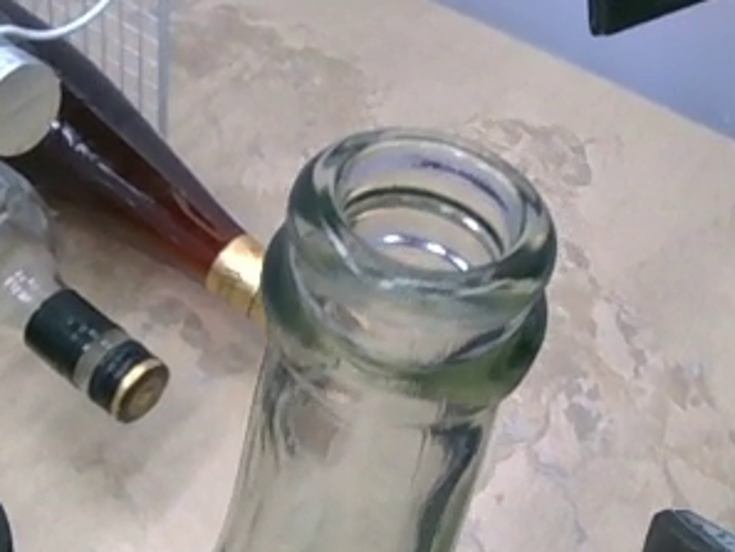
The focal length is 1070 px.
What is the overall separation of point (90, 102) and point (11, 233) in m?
0.091

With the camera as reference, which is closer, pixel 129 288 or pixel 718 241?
pixel 129 288

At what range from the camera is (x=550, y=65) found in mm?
710

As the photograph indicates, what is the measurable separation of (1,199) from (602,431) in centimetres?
28.1

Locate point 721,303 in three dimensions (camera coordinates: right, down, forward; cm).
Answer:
(19.0, 1.5, 57.0)

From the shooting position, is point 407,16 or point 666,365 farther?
point 407,16

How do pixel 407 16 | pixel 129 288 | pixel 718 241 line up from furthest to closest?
pixel 407 16 > pixel 718 241 > pixel 129 288

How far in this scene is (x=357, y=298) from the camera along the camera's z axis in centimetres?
10.9

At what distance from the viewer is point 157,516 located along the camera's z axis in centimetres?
42.2

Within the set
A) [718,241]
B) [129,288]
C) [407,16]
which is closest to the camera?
[129,288]

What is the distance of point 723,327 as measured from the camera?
1.829 feet

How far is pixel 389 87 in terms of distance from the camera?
0.661m

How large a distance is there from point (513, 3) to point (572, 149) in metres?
0.170

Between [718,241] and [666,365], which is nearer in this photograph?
[666,365]

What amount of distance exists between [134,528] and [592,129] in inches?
15.29

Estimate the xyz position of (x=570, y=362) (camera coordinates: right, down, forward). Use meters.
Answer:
(0.099, 0.043, 0.519)

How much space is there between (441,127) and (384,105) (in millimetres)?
37

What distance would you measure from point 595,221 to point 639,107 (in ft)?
0.421

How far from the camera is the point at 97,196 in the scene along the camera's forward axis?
1.587 feet

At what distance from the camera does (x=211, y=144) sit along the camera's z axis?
0.594 m

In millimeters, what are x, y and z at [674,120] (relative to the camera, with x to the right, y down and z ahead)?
(197, -99, 689)

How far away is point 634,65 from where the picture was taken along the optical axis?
2.463 feet

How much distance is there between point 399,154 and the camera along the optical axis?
0.122 m
